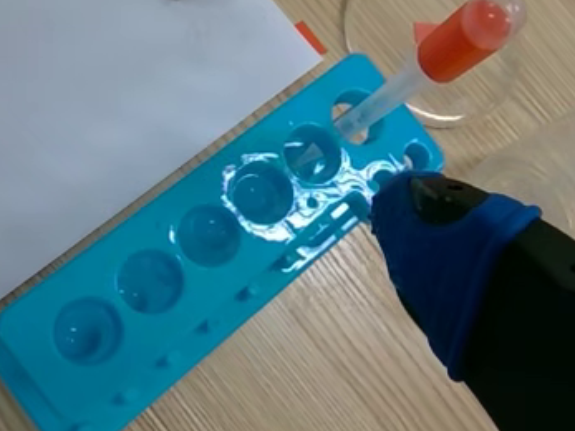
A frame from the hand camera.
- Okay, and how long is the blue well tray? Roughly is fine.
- 156 millimeters
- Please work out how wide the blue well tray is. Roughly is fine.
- 48 millimeters
